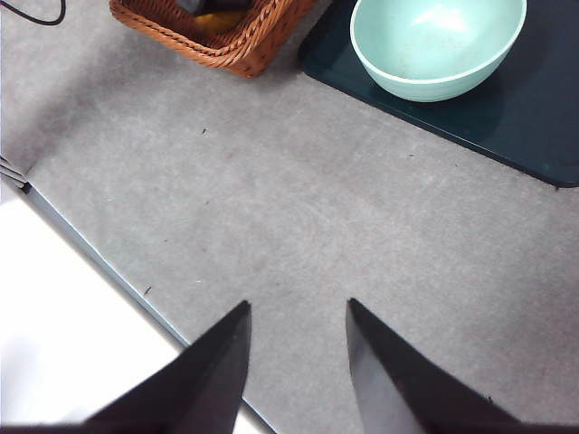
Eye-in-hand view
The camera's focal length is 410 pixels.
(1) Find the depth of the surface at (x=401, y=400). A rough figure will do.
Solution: 74 mm.
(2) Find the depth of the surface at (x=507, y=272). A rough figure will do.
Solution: 278 mm.
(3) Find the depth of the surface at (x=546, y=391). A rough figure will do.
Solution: 249 mm.
